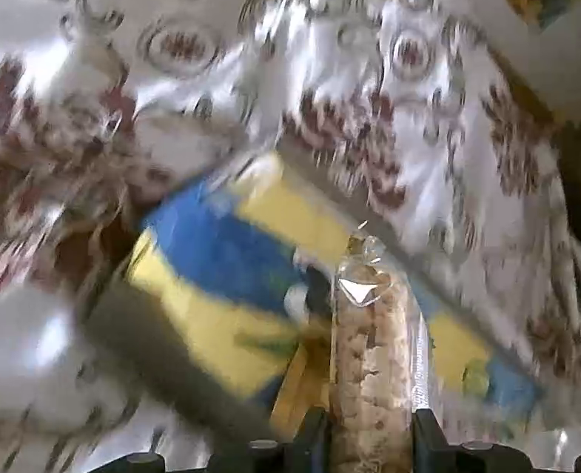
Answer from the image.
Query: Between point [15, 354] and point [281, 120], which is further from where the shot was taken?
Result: point [281, 120]
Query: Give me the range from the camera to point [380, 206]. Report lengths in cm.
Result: 53 centimeters
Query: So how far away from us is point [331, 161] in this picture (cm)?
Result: 50 centimeters
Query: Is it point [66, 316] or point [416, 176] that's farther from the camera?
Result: point [416, 176]
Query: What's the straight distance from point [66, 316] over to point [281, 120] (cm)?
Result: 28 centimeters
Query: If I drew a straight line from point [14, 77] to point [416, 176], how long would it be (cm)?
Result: 41 centimeters
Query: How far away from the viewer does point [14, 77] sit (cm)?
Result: 26 centimeters
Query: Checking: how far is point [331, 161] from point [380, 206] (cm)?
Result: 7 centimeters
